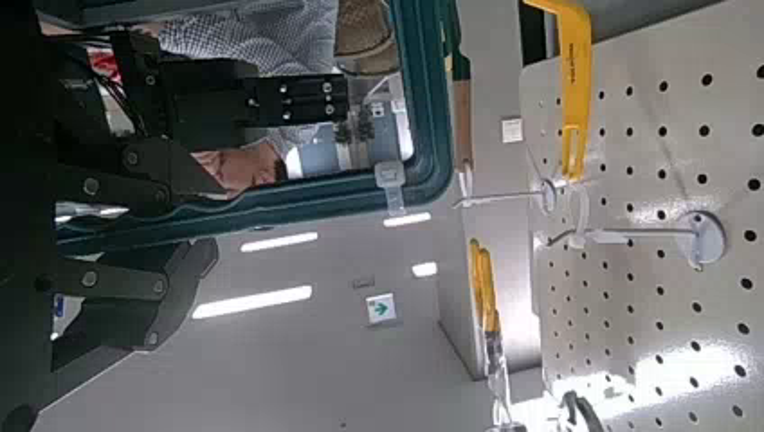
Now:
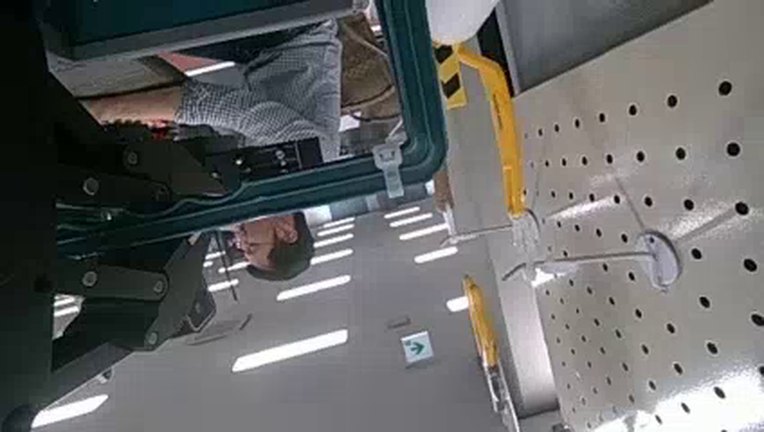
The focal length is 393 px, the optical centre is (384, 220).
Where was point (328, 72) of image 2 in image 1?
[325, 14]
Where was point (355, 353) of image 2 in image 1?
[319, 310]
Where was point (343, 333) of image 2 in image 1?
[307, 289]
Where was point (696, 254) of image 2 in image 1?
[749, 236]
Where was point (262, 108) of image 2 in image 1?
[253, 44]
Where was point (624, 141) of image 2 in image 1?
[686, 113]
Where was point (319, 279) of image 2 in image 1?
[286, 235]
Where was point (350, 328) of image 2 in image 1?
[314, 285]
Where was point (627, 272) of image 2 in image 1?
[657, 249]
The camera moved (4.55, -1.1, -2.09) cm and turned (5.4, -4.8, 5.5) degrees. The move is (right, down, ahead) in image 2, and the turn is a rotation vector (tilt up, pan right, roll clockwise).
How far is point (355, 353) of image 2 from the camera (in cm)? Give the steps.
Match in image 1: (319, 310)
Lens distortion: small
Without the rotation = (319, 310) rotated by (-5.4, 4.8, -5.5) degrees = (362, 353)
Shift in x = 362 - 355 = 7 px, too small to triangulate
Depth by eye ≈ 306.8 cm
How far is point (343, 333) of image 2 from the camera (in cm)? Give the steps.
Match in image 1: (307, 289)
Lens distortion: small
Without the rotation = (307, 289) rotated by (-5.4, 4.8, -5.5) degrees = (348, 332)
Shift in x = 348 - 343 = 5 px, too small to triangulate
Depth by eye ≈ 324.6 cm
